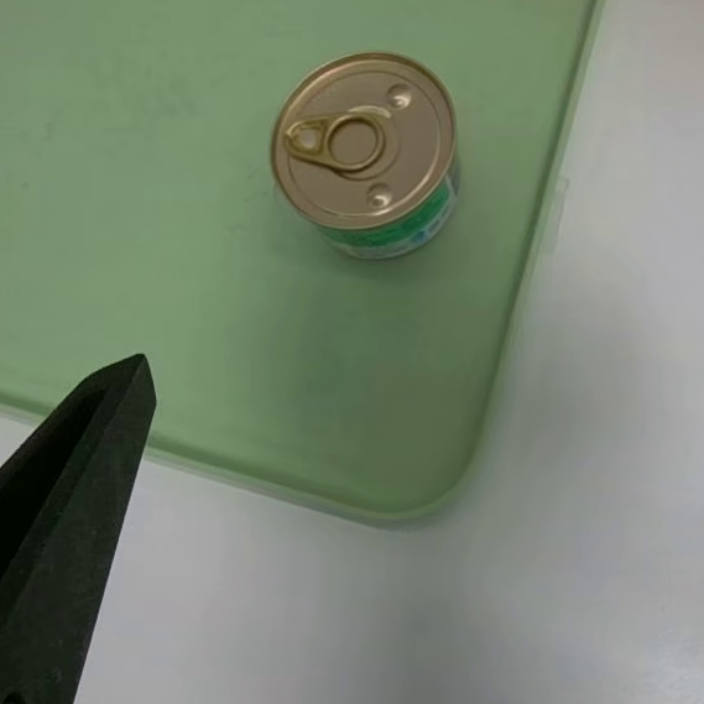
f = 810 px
Query: Ignore everything else; how wide is the round gold-lidded tin can?
Result: Looks like 64 mm.
Query: the depth at the round gold-lidded tin can?
Result: Estimated at 280 mm.
